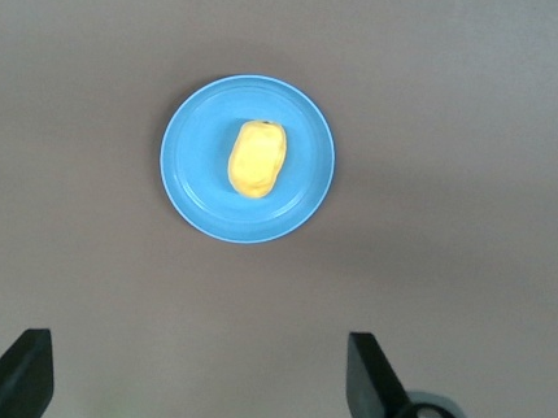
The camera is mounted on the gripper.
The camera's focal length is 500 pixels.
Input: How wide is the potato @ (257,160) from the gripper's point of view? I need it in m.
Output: 0.057 m
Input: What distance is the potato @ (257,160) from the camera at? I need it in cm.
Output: 54.5 cm
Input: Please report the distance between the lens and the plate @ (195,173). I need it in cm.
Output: 58.6 cm
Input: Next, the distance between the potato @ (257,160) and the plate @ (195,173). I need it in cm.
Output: 8.3 cm
